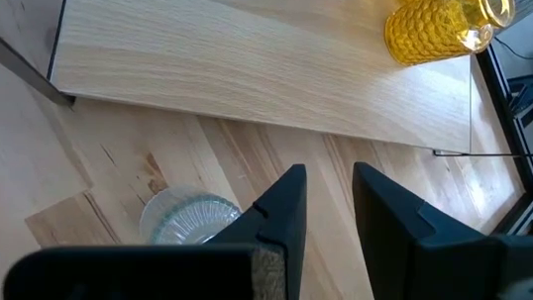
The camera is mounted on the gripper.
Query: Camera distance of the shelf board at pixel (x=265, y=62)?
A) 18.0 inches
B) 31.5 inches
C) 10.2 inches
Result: C
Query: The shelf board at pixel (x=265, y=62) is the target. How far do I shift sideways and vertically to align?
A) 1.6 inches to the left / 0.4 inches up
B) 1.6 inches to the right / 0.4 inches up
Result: A
